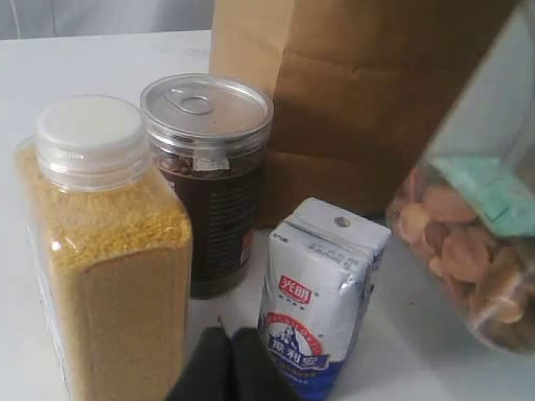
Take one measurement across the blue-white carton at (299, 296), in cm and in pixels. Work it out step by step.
Real size: about 4.8 cm
Opposite edges: (264, 284), (361, 319)
Apparent size = sqrt((361 - 264)^2 + (319 - 284)^2) = 103 px
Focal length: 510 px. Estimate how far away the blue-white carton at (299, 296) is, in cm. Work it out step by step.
Distance = focal length * real size / apparent size = 510 * 4.8 / 103 = 23.8 cm
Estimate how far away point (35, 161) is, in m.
0.195
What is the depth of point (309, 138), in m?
0.322
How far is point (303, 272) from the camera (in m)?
0.226
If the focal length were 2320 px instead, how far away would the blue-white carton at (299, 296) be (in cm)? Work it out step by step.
Distance = focal length * real size / apparent size = 2320 * 4.8 / 103 = 108.1 cm
